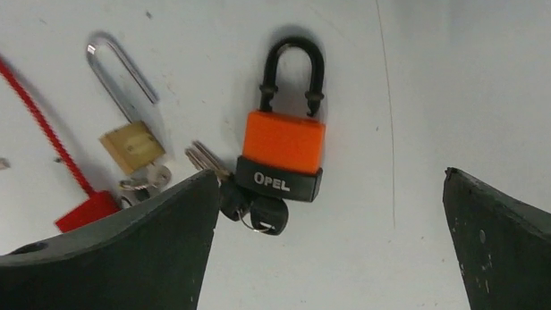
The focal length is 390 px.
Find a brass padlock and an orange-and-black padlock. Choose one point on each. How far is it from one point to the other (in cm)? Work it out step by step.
Brass padlock: pixel (130, 142), depth ≈ 22.0 cm
Orange-and-black padlock: pixel (277, 171), depth ≈ 20.2 cm
Gap in the image plane ≈ 8.9 cm
Depth gap = 22.0 - 20.2 = 1.8 cm
Total distance = √(gap in the image plane² + depth gap²) = √(8.9² + 1.8²) = 9.1 cm
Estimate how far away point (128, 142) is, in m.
0.22
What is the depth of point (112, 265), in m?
0.08
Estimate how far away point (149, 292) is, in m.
0.10
